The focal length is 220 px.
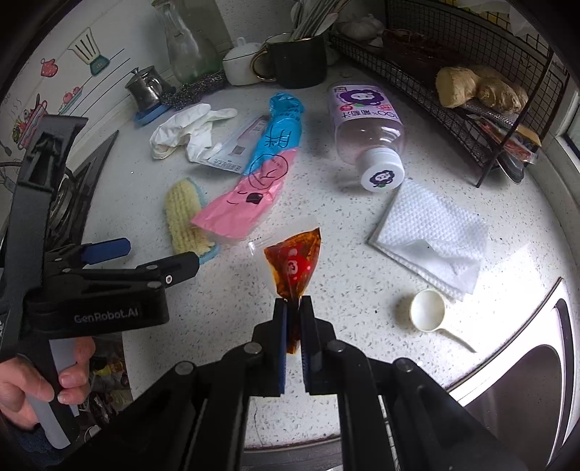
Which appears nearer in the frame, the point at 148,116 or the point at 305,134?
the point at 305,134

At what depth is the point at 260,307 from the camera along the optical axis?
16.4 centimetres

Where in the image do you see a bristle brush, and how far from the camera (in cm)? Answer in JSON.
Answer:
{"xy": [185, 217], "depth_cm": 18.0}

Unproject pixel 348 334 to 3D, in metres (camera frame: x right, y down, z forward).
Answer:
(0.040, 0.062, 0.144)

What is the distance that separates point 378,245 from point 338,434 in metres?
0.147

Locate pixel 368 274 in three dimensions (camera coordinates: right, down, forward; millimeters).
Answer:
(57, 20, 158)

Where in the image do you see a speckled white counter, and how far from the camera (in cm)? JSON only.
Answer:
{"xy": [348, 225], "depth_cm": 17.7}

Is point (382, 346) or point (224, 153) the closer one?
point (382, 346)

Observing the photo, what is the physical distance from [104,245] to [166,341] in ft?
0.350

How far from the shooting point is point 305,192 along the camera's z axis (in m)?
0.197

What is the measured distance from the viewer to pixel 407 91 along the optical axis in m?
0.203

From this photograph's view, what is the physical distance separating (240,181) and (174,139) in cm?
13.3

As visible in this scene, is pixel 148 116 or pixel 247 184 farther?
pixel 148 116

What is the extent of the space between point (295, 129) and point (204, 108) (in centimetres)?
11.5

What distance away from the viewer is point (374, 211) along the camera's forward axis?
0.178 meters

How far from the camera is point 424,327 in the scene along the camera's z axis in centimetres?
12.8

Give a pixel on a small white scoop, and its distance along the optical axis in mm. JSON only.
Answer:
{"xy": [428, 310], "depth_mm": 131}

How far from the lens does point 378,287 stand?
15.3 centimetres

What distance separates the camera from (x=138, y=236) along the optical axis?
0.221 meters

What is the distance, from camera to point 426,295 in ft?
0.437

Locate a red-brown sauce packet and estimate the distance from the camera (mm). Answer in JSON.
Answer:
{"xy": [295, 263], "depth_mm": 110}

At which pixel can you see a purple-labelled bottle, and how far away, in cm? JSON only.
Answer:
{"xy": [363, 123], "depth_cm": 15.7}

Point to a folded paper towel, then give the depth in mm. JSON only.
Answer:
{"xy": [431, 236], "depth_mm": 149}
